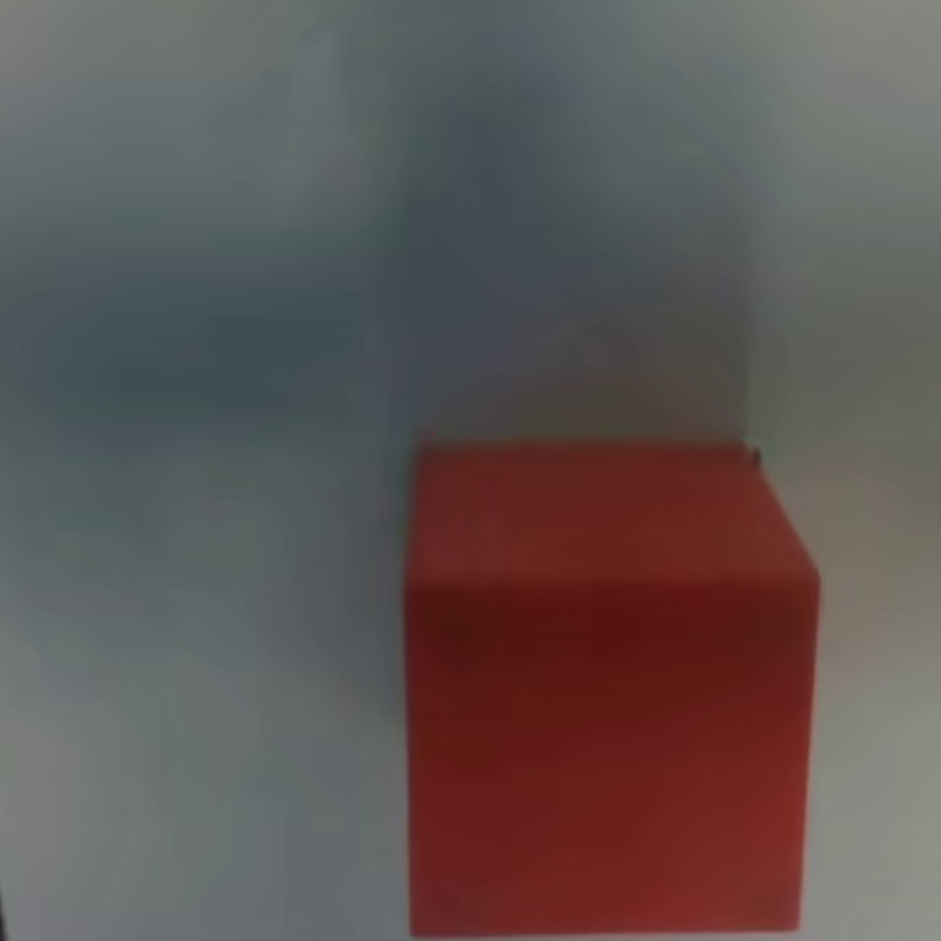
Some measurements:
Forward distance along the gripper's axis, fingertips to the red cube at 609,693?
2.6 centimeters
